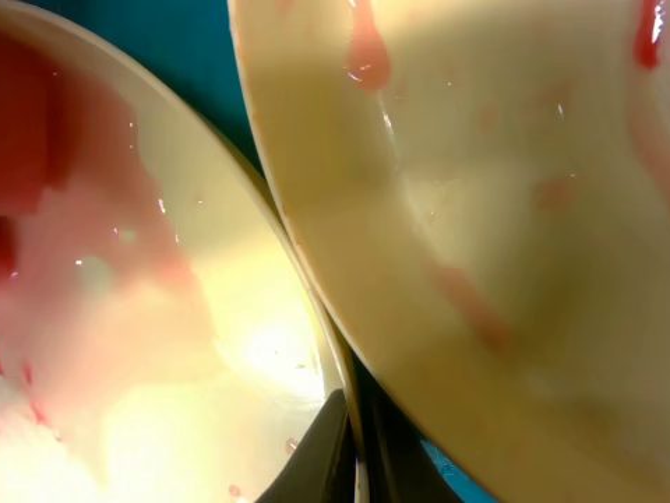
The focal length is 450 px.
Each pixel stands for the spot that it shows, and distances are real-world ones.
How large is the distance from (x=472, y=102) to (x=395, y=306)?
0.141 ft

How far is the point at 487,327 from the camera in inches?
3.63

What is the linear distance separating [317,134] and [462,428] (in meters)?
0.065

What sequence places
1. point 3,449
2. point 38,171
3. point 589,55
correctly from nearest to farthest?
1. point 589,55
2. point 38,171
3. point 3,449

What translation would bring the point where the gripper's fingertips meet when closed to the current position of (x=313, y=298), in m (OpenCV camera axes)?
(-0.010, -0.024, 0.003)

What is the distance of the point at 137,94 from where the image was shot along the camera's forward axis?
0.109 metres

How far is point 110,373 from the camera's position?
0.132m

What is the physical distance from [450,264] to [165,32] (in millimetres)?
81

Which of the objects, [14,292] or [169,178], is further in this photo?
[14,292]

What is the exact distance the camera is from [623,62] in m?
0.071

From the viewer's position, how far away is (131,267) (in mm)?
122

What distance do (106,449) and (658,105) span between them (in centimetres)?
15.8

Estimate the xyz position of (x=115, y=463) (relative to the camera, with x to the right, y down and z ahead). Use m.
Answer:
(-0.063, 0.061, 0.134)

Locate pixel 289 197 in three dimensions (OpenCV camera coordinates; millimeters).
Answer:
(-9, -11, 92)

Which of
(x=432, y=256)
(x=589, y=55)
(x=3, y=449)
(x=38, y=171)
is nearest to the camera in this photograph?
(x=589, y=55)

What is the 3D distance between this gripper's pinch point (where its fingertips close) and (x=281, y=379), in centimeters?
2.3

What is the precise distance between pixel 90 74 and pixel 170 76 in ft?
0.080

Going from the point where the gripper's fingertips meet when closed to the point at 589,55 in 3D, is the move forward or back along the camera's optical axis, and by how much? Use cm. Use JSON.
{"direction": "back", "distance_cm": 2.2}

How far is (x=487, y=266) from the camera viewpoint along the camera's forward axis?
0.091 metres

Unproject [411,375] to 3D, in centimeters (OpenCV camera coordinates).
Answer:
(1.5, 2.5, 8.9)

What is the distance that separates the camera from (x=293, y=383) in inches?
4.25

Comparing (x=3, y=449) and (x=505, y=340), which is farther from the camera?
(x=3, y=449)

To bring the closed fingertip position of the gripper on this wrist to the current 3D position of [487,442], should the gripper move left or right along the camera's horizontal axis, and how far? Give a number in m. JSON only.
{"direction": "right", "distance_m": 0.024}

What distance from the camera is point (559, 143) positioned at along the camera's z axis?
0.262ft

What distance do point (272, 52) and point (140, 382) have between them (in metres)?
0.094

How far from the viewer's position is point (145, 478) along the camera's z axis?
129 mm

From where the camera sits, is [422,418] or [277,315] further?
[277,315]
